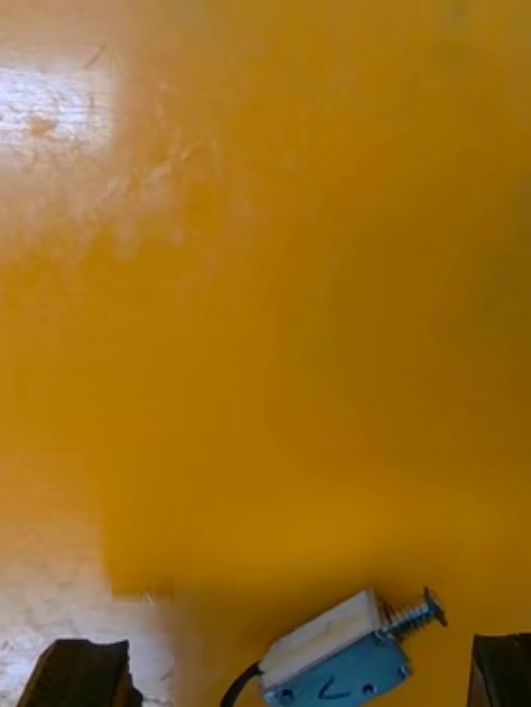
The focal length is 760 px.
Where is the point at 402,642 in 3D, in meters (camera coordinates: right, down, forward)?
(0.021, 0.044, 0.117)

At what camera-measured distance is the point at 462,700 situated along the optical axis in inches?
4.89

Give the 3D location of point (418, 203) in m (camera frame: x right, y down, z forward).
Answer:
(0.021, -0.021, 0.104)

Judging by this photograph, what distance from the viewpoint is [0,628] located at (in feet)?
0.397

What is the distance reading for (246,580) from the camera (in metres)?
0.119

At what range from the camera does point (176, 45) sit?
0.325 feet

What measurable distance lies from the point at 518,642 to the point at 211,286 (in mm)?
62

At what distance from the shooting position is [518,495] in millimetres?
115

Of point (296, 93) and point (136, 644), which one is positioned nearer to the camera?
point (296, 93)

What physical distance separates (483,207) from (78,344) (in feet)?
0.198

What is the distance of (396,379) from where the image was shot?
111 millimetres

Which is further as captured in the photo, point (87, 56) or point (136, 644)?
point (136, 644)

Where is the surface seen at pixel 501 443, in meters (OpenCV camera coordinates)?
(0.035, 0.013, 0.113)

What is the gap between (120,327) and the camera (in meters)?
0.109

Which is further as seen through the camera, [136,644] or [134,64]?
[136,644]

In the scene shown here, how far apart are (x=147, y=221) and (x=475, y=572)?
0.239 feet

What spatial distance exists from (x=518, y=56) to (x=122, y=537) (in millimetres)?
90

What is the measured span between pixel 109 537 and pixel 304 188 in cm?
5.9

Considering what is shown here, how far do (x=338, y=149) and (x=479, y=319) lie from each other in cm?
3.2

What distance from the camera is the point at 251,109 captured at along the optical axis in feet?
0.332

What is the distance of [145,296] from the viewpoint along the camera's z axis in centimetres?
10.8
